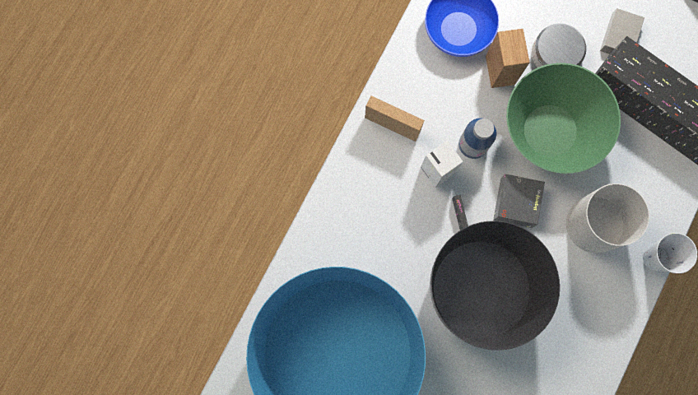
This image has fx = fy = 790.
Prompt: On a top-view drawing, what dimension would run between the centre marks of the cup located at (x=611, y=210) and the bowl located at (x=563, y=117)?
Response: 17.0cm

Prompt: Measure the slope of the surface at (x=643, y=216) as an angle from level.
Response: 90 degrees

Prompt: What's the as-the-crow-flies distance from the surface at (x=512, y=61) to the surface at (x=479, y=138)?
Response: 13.0cm

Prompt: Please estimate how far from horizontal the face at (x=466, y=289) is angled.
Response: 0 degrees

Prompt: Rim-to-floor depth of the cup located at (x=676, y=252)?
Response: 8.3cm

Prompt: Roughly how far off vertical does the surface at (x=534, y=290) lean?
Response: 12 degrees

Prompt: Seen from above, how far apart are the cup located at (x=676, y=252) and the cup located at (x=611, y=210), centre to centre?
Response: 10.9cm

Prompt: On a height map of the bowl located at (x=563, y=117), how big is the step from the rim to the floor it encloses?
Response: 8.1cm

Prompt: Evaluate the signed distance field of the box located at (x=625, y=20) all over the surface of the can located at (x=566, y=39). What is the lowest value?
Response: 3.2cm

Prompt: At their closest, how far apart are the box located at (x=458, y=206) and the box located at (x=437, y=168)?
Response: 3.0cm

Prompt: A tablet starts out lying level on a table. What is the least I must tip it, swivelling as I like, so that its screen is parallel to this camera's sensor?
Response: 10 degrees

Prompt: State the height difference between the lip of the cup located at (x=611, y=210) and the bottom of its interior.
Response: 10.9cm

